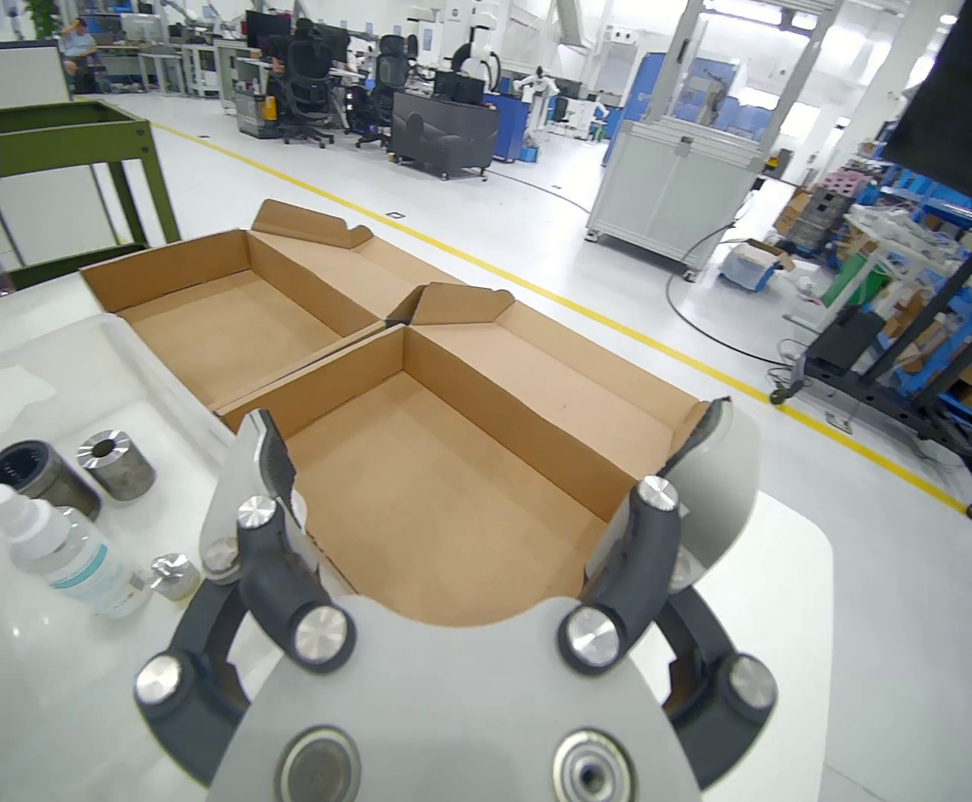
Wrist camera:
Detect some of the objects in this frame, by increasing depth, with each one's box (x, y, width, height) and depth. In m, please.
- metal cylinder: [77, 430, 79, 71]; 0.278 m
- brown cardboard box: [221, 284, 487, 341]; 0.386 m
- brown cardboard box: [82, 200, 374, 209]; 0.493 m
- white machine cabinet: [587, 0, 254, 280]; 2.421 m
- black monitor: [245, 11, 46, 42]; 3.441 m
- black office chair: [278, 37, 56, 111]; 3.548 m
- black office chair: [355, 35, 55, 115]; 3.553 m
- black monitor: [316, 24, 35, 39]; 3.726 m

